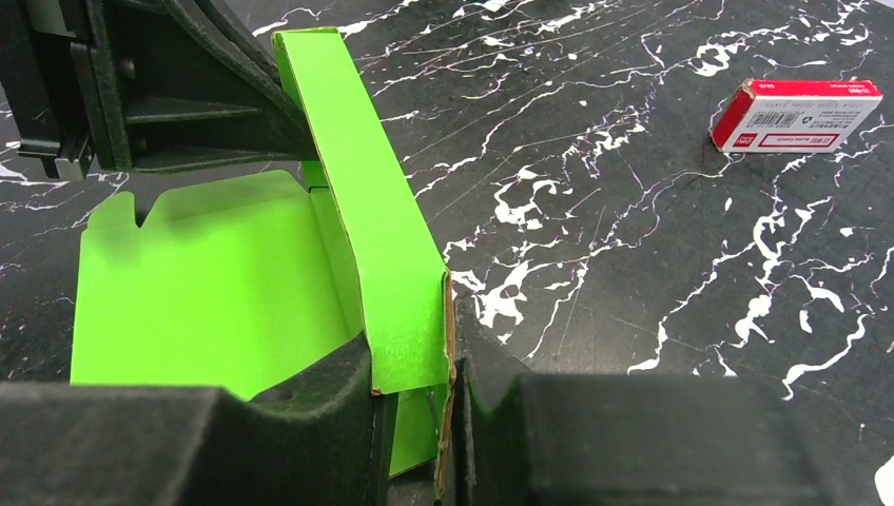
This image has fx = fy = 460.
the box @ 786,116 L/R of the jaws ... Right
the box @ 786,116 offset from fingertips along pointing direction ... 129 millimeters
